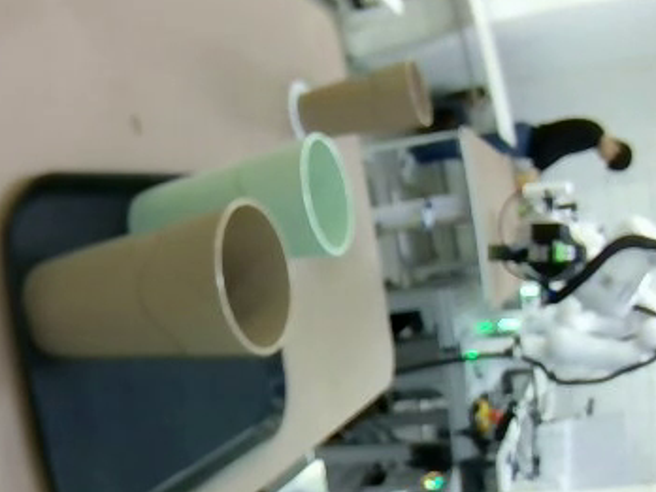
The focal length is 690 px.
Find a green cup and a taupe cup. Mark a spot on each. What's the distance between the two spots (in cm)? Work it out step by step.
Green cup: at (296, 181), depth ≈ 44.6 cm
Taupe cup: at (200, 285), depth ≈ 34.8 cm
Gap across the image ≈ 9.6 cm
Depth gap = 44.6 - 34.8 = 9.8 cm
Total distance = sqrt(gap across the image^2 + depth gap^2) = sqrt(9.6^2 + 9.8^2) = 13.7 cm
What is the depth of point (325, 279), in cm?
86.3
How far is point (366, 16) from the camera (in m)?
3.526
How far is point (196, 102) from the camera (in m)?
0.642
